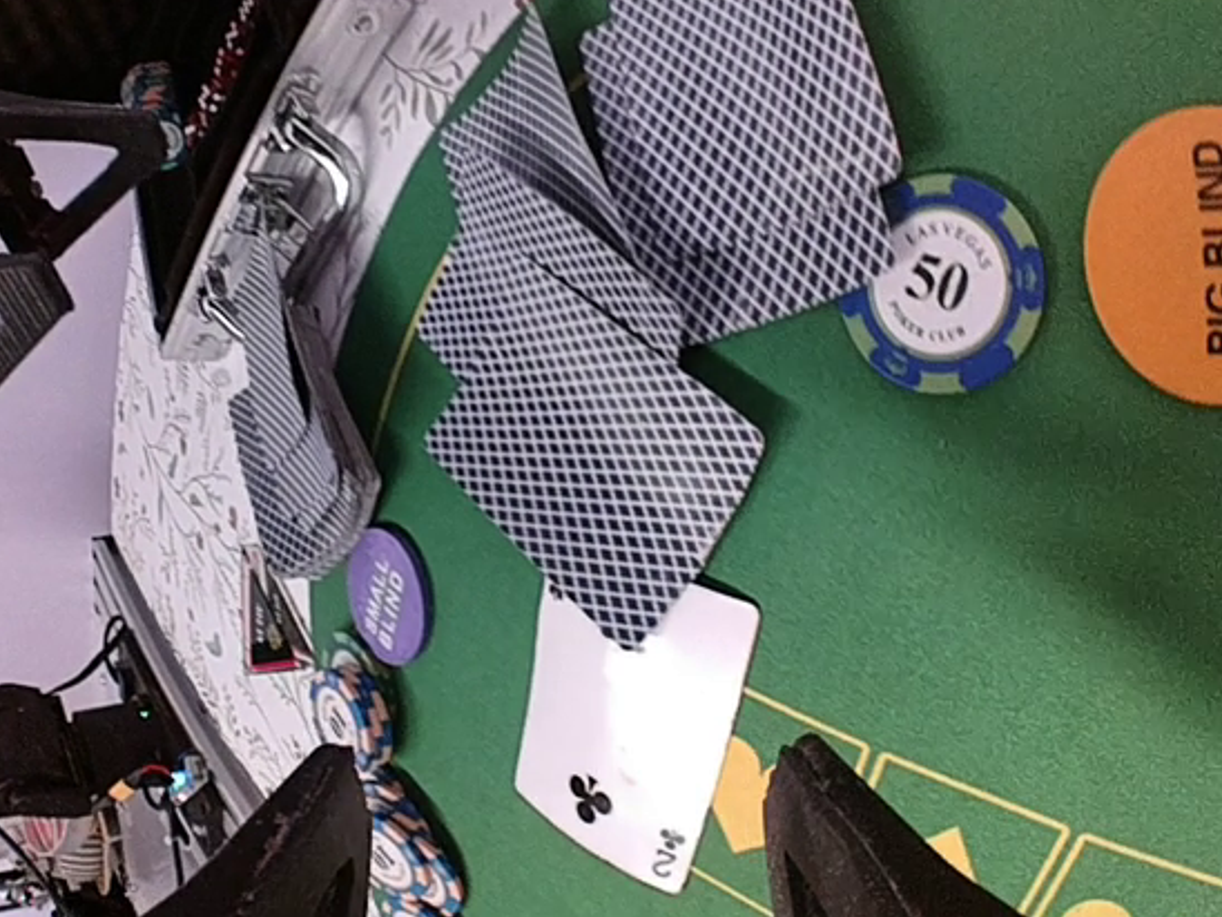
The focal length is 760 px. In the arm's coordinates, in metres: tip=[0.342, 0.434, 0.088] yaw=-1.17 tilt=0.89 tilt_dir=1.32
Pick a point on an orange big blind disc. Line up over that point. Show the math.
Orange big blind disc: at (1174, 237)
Spot straight below the gripper: (809, 652)
Offset right in the image ≈ 0.074 m
Offset up in the image ≈ 0.074 m
Image right, in the arm's axes = (cos(yaw), sin(yaw)) = (cos(-1.17), sin(-1.17)) = (0.390, -0.921)
Image up, in the arm's axes = (-sin(yaw), cos(yaw)) = (0.921, 0.390)
Move = offset right * image right + offset up * image up = 0.074 * (0.390, -0.921) + 0.074 * (0.921, 0.390) = (0.097, -0.039) m
Target = tip + move = (0.342, 0.434) + (0.097, -0.039) = (0.439, 0.395) m
Length of the move = sqrt(0.097^2 + (-0.039)^2) = 0.105 m
Lined up before the move (within 0.02 m)? 0.105 >= 0.02, so no
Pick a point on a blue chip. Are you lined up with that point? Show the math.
Blue chip: at (946, 322)
Spot straight below the gripper: (809, 652)
Offset right in the image ≈ 0.031 m
Offset up in the image ≈ 0.064 m
Image right, in the arm's axes = (cos(yaw), sin(yaw)) = (cos(-1.17), sin(-1.17)) = (0.390, -0.921)
Image up, in the arm's axes = (-sin(yaw), cos(yaw)) = (0.921, 0.390)
Move = offset right * image right + offset up * image up = 0.031 * (0.390, -0.921) + 0.064 * (0.921, 0.390) = (0.071, -0.004) m
Target = tip + move = (0.342, 0.434) + (0.071, -0.004) = (0.413, 0.430) m
Length of the move = sqrt(0.071^2 + (-0.004)^2) = 0.071 m
Lined up (within 0.02 m)? 0.071 >= 0.02, so no
